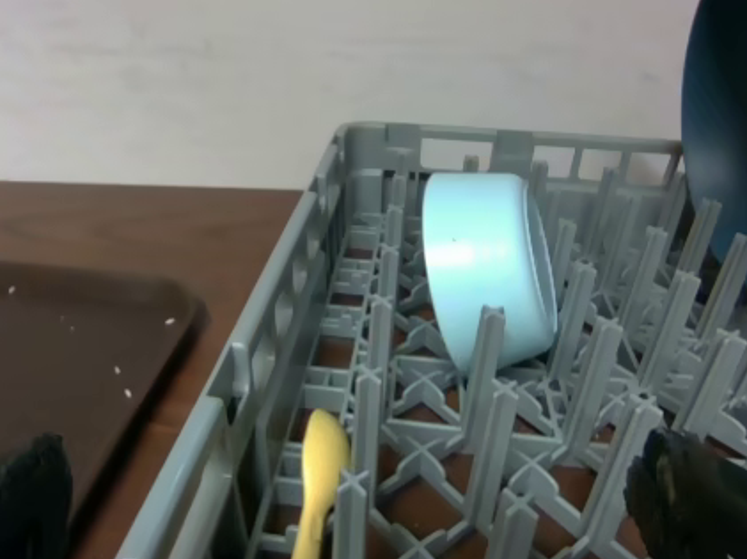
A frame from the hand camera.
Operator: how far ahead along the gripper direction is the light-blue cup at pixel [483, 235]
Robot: Estimated 19.2 centimetres.
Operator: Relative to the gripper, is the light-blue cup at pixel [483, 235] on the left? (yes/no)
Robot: no
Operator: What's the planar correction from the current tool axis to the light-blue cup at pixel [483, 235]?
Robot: Move the gripper 6.8 centimetres to the right and 3.0 centimetres down.
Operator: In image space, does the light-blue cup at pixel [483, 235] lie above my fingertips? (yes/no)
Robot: Yes.
